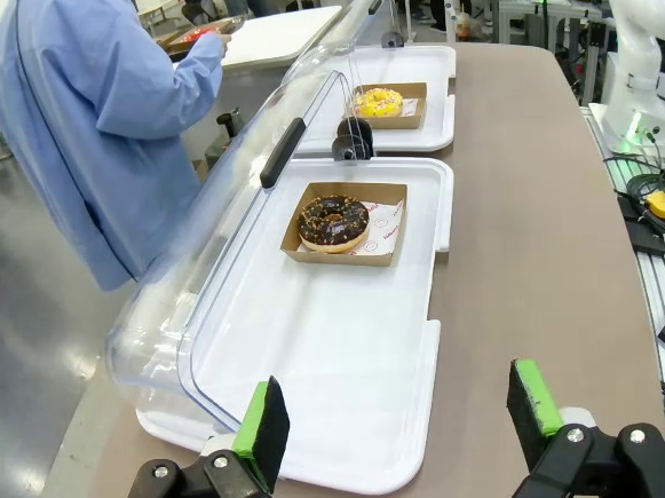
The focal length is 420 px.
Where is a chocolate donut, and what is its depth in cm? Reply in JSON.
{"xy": [332, 221], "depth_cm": 52.5}
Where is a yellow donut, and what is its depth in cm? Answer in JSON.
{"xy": [378, 103], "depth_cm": 71.5}
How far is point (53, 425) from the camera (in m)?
1.315
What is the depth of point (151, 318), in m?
0.282
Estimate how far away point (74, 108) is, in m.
0.436
